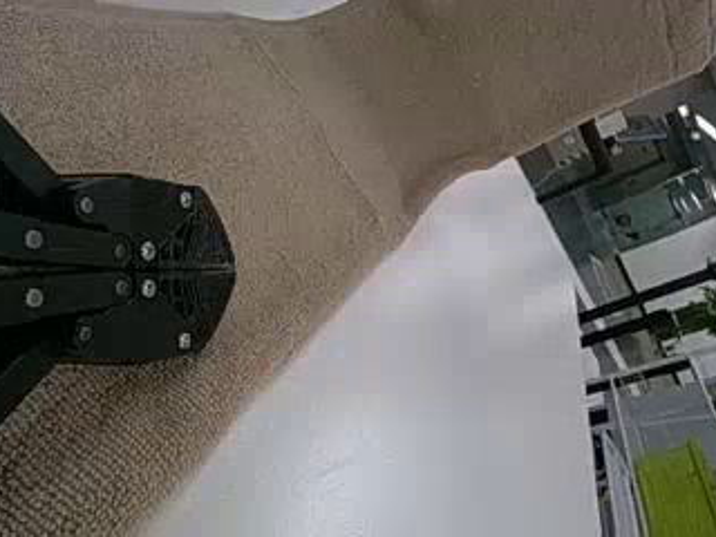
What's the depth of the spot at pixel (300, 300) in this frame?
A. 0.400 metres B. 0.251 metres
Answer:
B. 0.251 metres
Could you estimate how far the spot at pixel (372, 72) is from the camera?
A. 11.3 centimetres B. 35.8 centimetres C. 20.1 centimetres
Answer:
B. 35.8 centimetres
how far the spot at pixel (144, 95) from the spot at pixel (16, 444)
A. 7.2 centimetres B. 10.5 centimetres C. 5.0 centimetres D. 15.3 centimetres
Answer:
D. 15.3 centimetres
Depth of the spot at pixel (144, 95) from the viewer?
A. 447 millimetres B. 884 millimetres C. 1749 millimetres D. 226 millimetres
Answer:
D. 226 millimetres
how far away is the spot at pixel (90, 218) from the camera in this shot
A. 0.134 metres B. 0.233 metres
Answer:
A. 0.134 metres
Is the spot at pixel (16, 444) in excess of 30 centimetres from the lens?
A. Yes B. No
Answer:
B. No
